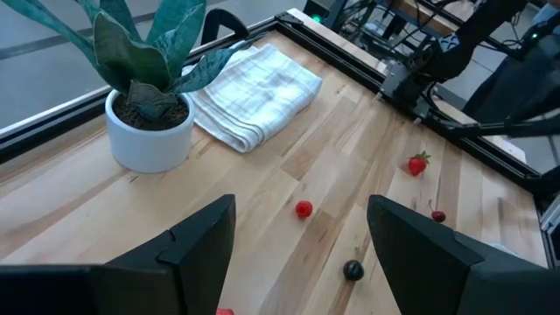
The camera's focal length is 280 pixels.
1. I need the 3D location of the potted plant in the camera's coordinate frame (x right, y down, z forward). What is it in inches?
-4.6, -3.1, 9.0
